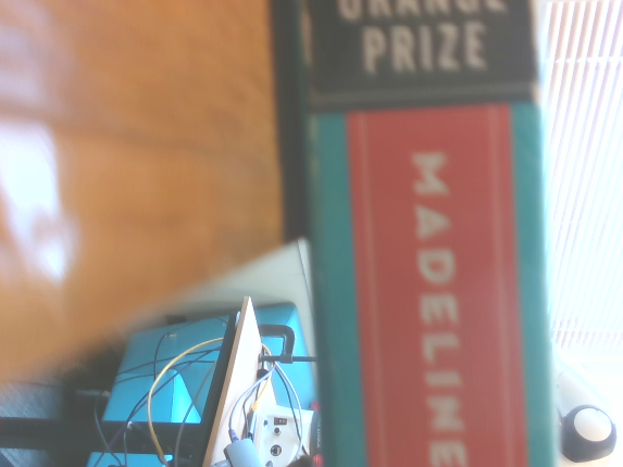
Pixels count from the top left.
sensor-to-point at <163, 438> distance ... 1.49 m.
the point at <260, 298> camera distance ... 2.24 m.
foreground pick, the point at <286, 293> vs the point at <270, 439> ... The point at <270, 439>.
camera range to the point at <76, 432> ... 1.64 m.
